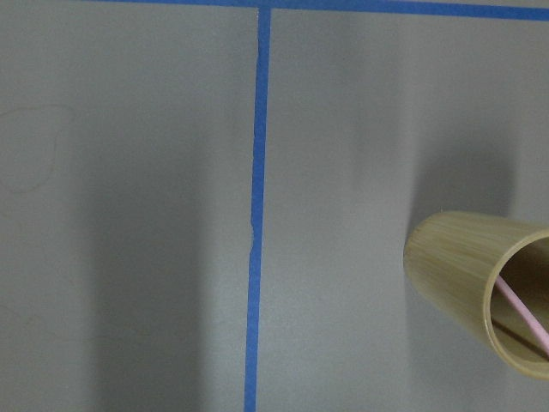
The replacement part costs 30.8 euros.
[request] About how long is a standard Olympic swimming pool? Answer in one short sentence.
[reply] A standard Olympic swimming pool is 50 metres long.
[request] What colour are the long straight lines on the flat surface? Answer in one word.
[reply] Blue
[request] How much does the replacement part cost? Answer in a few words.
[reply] 30.8 euros
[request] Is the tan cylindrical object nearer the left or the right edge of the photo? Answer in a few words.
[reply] The right edge.
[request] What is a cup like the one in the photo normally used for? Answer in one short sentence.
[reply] It is normally used for holding drinks or small items.
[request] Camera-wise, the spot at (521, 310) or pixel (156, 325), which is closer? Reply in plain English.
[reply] Out of the spot at (521, 310) and pixel (156, 325), closest to the camera is the spot at (521, 310).
